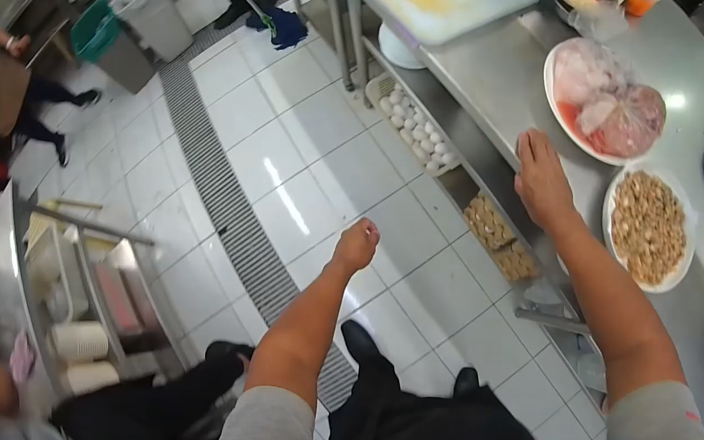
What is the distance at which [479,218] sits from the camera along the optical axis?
1.01 m

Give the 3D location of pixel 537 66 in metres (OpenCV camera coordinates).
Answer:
(0.344, -0.295, 0.532)

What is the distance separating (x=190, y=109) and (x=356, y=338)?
1365mm

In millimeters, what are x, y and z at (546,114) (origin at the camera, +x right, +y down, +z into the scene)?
(342, -188, 517)

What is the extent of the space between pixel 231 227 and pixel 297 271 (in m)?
0.35

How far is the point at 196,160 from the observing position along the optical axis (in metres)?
1.52

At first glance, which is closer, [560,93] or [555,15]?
[560,93]

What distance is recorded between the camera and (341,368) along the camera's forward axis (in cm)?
127.0

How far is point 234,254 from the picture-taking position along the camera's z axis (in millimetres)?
1425

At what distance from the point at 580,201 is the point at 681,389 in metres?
0.38

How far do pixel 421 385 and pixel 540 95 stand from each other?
108.1 cm

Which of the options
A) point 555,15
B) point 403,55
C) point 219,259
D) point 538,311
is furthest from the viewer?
point 219,259

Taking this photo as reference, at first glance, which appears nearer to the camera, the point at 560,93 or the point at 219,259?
the point at 560,93

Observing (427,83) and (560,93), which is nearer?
(560,93)

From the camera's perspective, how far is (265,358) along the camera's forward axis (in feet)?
1.24

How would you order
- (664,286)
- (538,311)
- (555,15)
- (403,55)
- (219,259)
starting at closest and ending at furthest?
(664,286)
(555,15)
(403,55)
(538,311)
(219,259)

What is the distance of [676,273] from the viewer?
1.279 ft

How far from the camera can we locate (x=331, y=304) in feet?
1.66

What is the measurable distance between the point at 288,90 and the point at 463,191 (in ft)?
3.18

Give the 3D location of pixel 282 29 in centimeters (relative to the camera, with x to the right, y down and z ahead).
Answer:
(-40.9, -99.8, 159.7)

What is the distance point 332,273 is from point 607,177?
52.6 centimetres

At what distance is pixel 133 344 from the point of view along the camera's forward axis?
116.6 cm

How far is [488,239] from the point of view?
1038 millimetres
